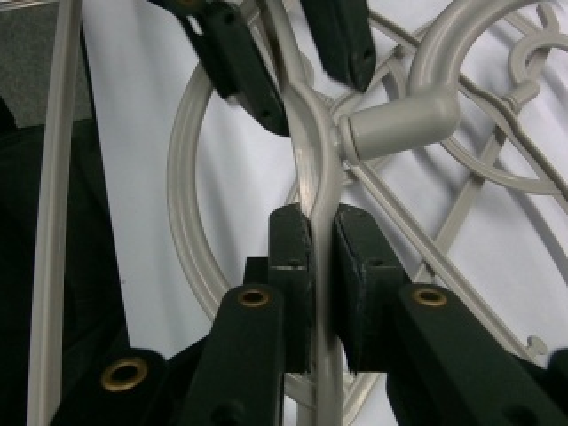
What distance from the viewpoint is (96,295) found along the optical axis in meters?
0.315

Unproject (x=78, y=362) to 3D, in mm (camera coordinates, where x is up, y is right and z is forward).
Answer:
(-115, -157, 294)

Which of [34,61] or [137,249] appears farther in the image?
[34,61]

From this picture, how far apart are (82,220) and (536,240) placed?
1.132ft

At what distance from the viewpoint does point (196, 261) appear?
9.2 centimetres

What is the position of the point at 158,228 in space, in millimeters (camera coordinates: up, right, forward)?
(-9, -74, 229)

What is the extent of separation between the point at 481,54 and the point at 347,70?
22.6 centimetres

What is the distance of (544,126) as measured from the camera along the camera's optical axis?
0.268m

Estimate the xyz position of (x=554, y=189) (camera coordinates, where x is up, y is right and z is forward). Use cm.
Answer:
(1.4, 16.0, 22.7)

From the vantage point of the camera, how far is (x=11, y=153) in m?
0.364

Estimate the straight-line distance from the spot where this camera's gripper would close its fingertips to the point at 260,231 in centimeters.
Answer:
12.1

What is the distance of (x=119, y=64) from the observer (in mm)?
270

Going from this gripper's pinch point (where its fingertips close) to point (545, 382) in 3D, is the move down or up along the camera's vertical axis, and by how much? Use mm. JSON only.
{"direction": "down", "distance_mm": 19}

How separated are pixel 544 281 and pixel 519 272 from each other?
0.015m

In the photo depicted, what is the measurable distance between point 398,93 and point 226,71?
0.185 metres

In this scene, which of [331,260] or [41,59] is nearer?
[331,260]

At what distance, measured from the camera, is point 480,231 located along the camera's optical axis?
23.8 centimetres

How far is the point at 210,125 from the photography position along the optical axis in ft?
0.842

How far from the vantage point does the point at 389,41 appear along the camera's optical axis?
288mm

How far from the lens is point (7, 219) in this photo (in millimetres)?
310

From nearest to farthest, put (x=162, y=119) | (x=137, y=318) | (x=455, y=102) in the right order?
(x=455, y=102) < (x=137, y=318) < (x=162, y=119)

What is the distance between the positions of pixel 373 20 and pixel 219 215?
0.601ft

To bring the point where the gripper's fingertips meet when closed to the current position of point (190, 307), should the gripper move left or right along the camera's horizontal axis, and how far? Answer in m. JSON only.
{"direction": "left", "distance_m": 0.060}

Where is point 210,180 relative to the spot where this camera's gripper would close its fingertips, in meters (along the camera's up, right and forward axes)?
(0.027, -0.055, 0.130)

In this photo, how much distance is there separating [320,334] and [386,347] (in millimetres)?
17

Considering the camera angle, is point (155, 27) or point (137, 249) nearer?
point (137, 249)

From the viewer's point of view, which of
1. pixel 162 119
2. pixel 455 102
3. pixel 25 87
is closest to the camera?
pixel 455 102
